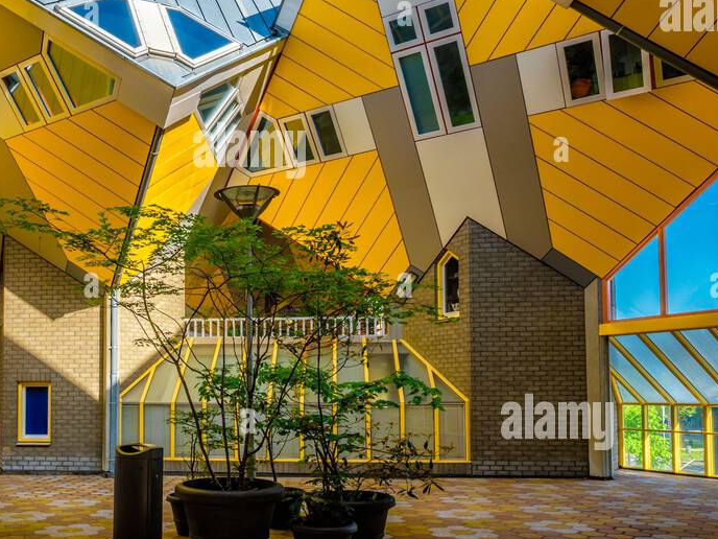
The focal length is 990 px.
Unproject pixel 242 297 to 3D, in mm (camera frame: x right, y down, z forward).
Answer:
(-1471, 347, 12415)

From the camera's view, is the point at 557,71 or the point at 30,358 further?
the point at 30,358

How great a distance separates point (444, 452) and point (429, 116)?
581 cm

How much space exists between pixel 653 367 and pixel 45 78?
12.0 metres

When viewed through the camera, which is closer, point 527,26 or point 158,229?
point 158,229

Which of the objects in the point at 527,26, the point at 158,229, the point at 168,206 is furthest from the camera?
the point at 168,206

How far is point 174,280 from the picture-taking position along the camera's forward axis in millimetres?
18399

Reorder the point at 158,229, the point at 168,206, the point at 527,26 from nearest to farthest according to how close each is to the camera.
the point at 158,229, the point at 527,26, the point at 168,206

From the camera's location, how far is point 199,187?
1770 centimetres

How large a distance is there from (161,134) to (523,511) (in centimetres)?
734

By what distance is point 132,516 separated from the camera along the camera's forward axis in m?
9.70

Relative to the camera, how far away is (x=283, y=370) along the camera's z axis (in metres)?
10.1

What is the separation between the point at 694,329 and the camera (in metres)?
16.9

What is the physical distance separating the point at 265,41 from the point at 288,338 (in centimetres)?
560

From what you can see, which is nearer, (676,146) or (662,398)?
(676,146)

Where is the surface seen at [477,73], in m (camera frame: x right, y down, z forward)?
(1.79, -2.99, 15.16)

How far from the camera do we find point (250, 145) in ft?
60.7

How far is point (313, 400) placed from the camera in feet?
61.2

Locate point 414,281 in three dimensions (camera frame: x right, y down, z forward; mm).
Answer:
(994, 204, 18284)

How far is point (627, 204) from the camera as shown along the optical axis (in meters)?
15.9

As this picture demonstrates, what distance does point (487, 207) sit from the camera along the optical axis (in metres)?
17.1

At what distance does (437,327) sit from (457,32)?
579 centimetres

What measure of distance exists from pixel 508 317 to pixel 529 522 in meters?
5.94
